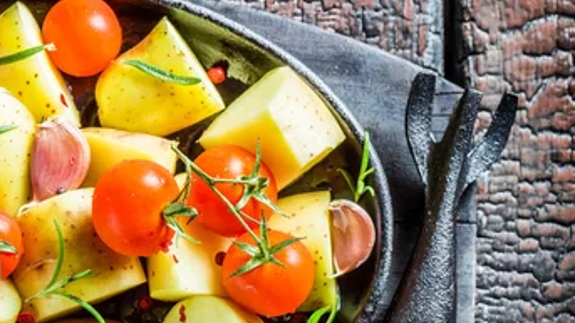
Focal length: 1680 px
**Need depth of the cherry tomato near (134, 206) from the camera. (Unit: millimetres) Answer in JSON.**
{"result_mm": 515}

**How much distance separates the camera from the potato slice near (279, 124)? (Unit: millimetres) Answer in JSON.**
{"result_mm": 544}

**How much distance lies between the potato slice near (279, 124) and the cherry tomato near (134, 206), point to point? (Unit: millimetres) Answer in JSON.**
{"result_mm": 59}

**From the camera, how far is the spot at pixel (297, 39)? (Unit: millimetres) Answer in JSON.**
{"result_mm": 595}

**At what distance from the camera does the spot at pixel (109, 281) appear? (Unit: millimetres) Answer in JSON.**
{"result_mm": 540}

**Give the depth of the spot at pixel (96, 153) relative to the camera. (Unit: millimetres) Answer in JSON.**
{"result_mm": 547}

